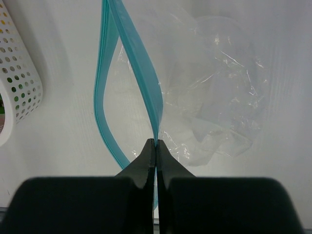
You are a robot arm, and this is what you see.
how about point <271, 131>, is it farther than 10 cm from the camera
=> Yep.
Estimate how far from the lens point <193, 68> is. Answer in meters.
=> 0.249
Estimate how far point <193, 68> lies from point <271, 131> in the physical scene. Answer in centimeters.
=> 13.9
